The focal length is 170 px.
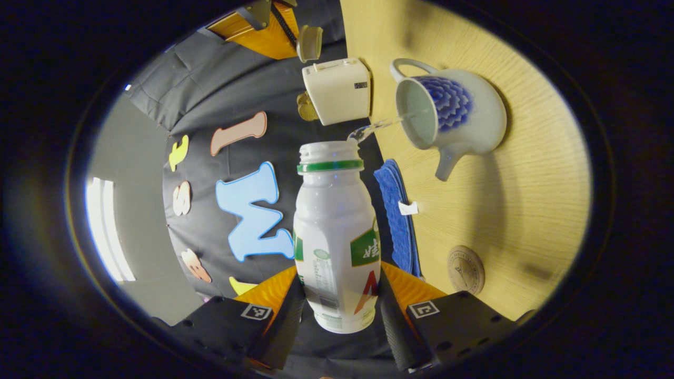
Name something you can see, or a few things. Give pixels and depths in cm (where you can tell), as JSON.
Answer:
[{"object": "white toaster", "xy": [337, 90], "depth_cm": 33.4}, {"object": "water bottle", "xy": [334, 231]}, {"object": "wooden table", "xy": [516, 211]}, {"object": "coaster", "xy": [466, 270], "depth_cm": 15.9}, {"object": "teapot lid", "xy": [309, 43]}, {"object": "blue cloth", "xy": [396, 221], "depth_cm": 41.6}]

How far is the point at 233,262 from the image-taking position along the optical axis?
22.73 inches

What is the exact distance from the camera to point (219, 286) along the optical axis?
60.4 cm

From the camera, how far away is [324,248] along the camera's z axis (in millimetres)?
90

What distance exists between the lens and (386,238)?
521 mm

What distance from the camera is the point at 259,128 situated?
1.816ft

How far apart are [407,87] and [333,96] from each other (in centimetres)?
33.0

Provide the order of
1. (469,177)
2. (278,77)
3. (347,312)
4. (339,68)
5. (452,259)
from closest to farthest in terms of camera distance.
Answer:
(347,312)
(469,177)
(452,259)
(339,68)
(278,77)

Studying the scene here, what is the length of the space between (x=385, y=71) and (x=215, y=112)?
812 millimetres

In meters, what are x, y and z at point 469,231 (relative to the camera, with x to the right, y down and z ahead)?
(0.166, 0.056, 0.158)

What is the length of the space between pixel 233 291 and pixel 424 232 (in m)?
0.903

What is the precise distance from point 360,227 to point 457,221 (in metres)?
0.181

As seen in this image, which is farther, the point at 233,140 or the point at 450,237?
the point at 233,140

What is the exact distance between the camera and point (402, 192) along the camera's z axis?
37.9cm

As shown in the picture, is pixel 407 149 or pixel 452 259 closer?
pixel 452 259

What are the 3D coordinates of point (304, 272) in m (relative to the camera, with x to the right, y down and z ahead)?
(-0.022, 0.062, 0.101)

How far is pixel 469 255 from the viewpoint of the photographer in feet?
0.506

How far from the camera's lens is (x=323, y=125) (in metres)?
0.531
